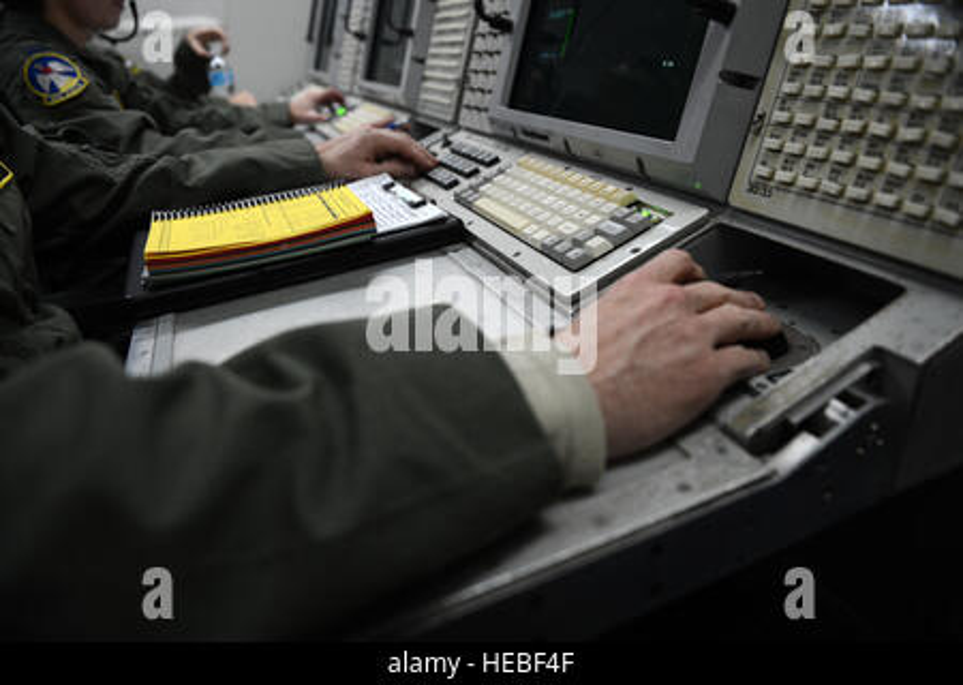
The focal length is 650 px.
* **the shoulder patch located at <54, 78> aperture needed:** 99 mm
